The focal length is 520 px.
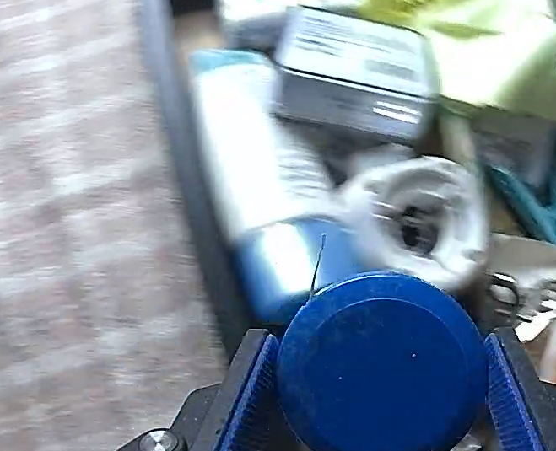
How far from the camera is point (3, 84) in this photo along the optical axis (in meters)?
0.288

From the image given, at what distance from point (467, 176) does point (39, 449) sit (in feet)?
0.822

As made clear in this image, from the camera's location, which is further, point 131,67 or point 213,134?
point 131,67

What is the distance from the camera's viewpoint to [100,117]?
284mm

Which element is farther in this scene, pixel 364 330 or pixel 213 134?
pixel 213 134

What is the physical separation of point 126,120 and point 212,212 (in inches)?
4.09

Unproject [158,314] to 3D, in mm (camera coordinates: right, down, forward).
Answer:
(-61, 45, 255)

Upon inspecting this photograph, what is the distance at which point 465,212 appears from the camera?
212 mm

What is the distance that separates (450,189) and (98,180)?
0.183m

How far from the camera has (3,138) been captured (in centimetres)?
27.9

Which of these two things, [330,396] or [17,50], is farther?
[17,50]

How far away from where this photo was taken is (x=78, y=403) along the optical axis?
0.788 ft

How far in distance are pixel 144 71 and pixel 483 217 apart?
0.680 feet

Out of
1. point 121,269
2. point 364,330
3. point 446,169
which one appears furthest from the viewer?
point 121,269

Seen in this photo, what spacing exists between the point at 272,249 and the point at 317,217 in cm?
2.4

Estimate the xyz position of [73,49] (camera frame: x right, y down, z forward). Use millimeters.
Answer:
(-133, -107, 297)

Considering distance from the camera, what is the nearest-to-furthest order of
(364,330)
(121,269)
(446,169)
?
1. (364,330)
2. (446,169)
3. (121,269)

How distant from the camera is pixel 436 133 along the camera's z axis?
0.239 meters

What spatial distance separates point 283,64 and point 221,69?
46 millimetres

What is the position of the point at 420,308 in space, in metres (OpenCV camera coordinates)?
(0.030, 0.018, 0.106)

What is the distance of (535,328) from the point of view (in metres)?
0.205

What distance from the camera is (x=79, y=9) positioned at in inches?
12.04

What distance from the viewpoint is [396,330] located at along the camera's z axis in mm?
106
